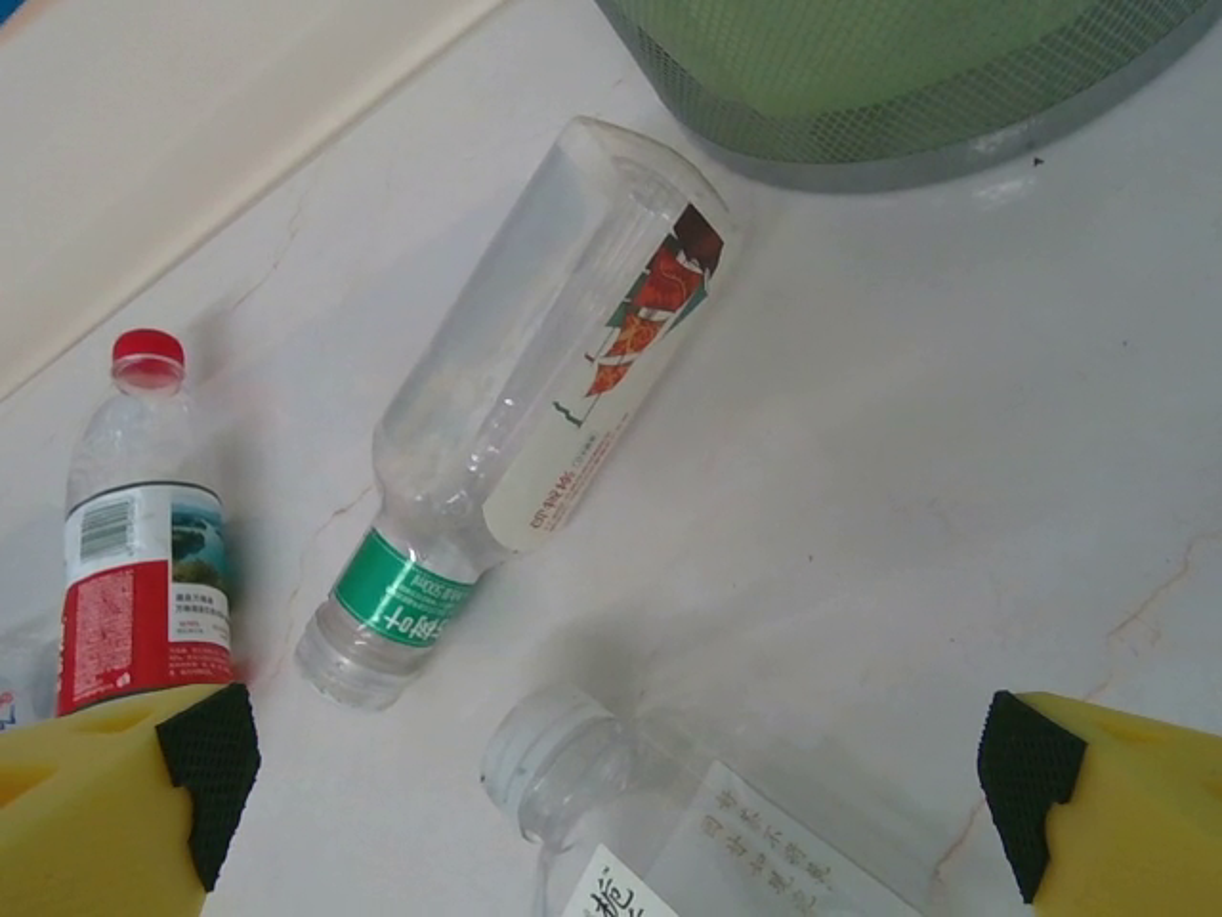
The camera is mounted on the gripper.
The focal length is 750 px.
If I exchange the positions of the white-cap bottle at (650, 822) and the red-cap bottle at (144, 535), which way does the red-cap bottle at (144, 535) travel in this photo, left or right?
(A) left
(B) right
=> B
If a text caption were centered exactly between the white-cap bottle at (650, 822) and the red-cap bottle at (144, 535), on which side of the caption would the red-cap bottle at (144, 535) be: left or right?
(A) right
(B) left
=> B
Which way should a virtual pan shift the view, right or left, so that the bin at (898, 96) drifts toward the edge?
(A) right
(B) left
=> B
